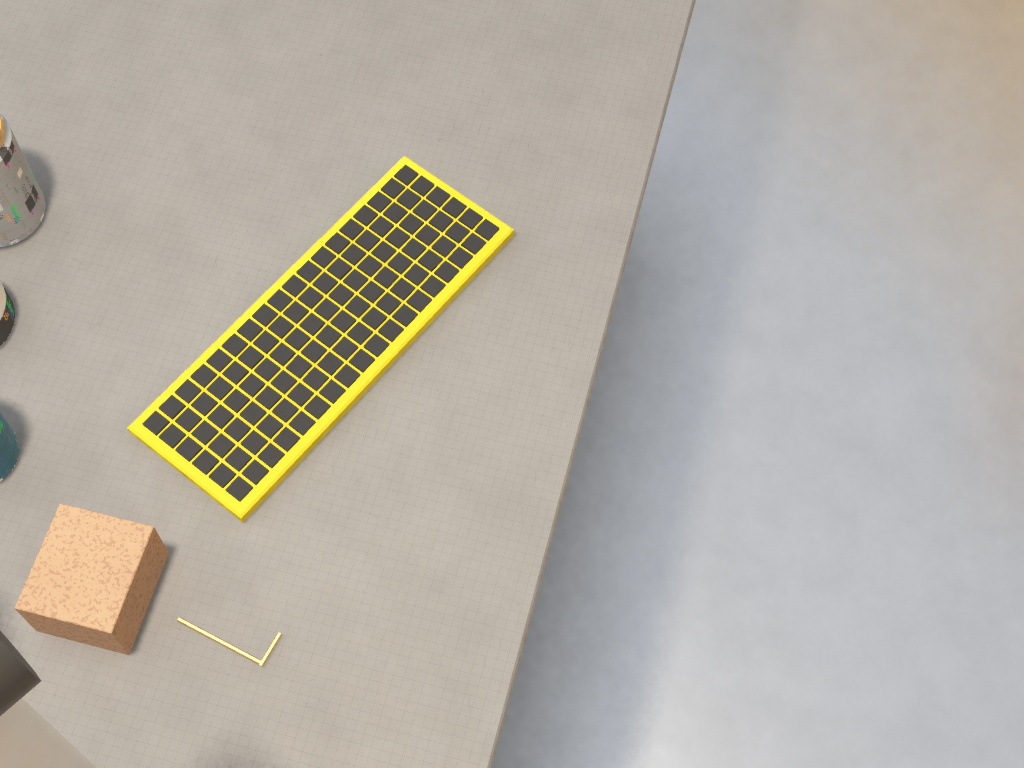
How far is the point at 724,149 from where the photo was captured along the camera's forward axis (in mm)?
2084

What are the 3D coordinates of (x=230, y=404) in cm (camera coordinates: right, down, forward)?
(-23.6, 1.7, 118.0)

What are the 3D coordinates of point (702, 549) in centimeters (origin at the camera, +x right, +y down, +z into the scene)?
(24.4, 21.2, 179.7)

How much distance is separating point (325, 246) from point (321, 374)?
0.428 ft

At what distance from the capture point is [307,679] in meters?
1.092

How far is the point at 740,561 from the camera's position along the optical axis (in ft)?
5.875

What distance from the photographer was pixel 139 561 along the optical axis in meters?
1.072

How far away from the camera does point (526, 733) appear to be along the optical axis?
1.687 meters

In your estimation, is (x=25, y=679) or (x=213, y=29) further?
(x=213, y=29)

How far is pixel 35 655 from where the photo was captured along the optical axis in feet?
3.600

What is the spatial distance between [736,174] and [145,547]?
1.238 m

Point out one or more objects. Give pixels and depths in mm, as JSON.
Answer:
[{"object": "hex key", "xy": [231, 646], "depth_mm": 1099}, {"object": "box", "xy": [93, 579], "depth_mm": 1064}]

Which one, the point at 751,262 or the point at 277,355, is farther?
the point at 751,262

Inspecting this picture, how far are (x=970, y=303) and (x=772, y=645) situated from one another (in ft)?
1.929

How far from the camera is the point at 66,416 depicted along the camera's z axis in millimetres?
1191

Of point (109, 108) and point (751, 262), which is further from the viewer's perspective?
point (751, 262)

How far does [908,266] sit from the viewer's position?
6.548 feet

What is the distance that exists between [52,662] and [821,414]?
3.680ft
